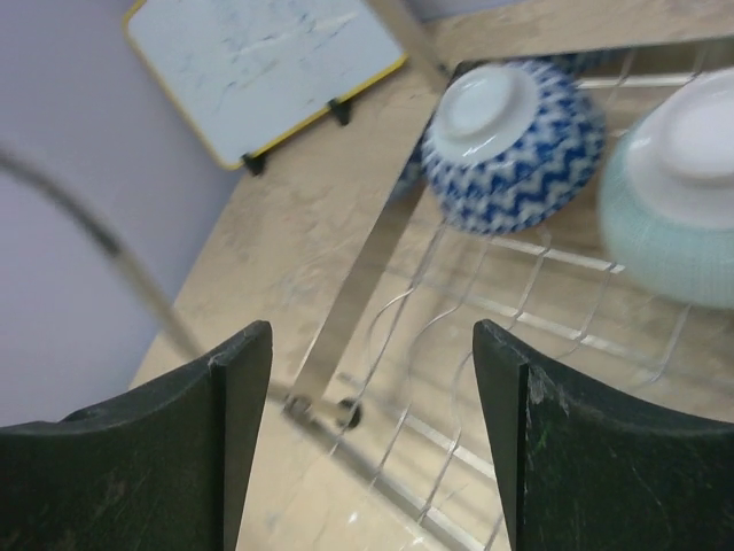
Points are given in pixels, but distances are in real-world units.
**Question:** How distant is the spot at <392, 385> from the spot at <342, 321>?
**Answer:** 7.0 centimetres.

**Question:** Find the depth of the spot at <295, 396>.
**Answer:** 30.0 centimetres.

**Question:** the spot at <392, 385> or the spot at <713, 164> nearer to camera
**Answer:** The spot at <713, 164>.

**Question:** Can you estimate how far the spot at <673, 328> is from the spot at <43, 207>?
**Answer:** 62.9 centimetres.

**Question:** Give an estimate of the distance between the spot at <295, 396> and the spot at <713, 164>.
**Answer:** 25.5 centimetres.

